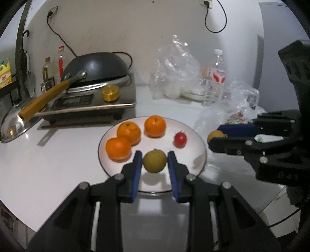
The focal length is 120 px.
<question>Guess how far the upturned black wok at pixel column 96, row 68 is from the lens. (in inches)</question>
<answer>12.7 inches</answer>
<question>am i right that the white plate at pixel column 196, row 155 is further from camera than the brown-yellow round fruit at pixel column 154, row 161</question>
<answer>Yes</answer>
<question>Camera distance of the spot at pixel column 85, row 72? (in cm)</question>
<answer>30.0 centimetres</answer>
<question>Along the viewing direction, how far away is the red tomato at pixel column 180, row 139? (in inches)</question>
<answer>8.1 inches</answer>
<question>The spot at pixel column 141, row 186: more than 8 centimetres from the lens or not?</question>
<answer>Yes</answer>
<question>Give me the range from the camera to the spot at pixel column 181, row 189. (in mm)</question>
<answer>69 millimetres</answer>
